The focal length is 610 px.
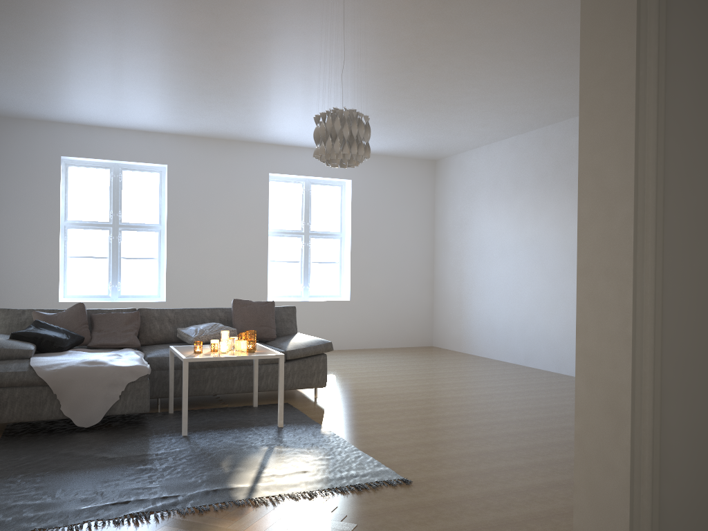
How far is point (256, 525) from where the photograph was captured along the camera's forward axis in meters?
2.57

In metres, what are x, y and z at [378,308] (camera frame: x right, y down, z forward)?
(0.35, 0.48, 8.86)

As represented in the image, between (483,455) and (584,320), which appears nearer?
(584,320)

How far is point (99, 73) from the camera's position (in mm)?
5367

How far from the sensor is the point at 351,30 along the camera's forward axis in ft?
14.2

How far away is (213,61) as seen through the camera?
503cm

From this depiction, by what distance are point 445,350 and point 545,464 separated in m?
5.30

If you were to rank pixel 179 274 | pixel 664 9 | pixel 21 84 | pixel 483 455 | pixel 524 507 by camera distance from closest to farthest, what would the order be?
1. pixel 664 9
2. pixel 524 507
3. pixel 483 455
4. pixel 21 84
5. pixel 179 274

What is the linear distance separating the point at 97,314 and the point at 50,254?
245 centimetres

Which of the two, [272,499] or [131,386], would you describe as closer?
[272,499]

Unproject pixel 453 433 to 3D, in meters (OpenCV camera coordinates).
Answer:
(0.67, 1.06, 4.11)

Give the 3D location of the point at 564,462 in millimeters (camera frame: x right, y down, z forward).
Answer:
(1202, 1072, 3501)

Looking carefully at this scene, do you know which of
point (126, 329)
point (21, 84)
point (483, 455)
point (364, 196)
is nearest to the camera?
point (483, 455)

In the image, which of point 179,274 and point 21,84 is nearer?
point 21,84

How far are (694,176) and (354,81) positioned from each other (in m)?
4.60

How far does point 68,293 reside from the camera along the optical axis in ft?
24.5

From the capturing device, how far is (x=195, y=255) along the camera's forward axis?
7.81 m

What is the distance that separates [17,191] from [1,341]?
3.39 m

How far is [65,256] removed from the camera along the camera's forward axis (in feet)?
24.3

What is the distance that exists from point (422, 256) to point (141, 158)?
414cm

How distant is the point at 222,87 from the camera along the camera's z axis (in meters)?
5.72

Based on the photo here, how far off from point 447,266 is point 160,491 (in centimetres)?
649

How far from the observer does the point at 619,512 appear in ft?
3.84
